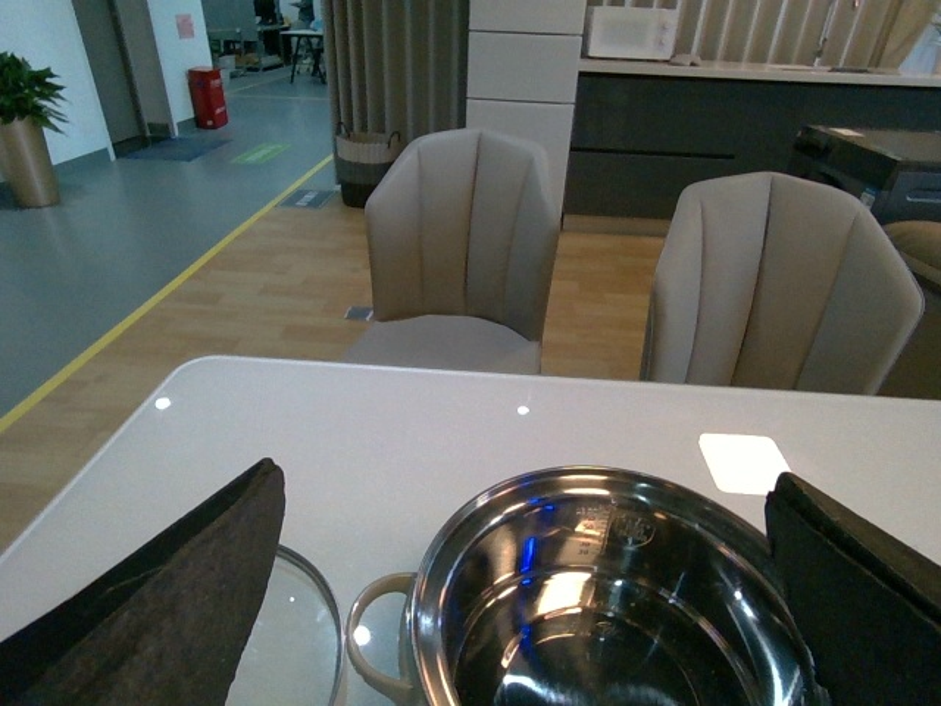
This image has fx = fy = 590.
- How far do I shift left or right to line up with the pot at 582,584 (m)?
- right by 0.074 metres
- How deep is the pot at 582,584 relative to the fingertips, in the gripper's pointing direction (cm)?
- approximately 21.1 centimetres
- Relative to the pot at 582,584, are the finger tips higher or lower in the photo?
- higher
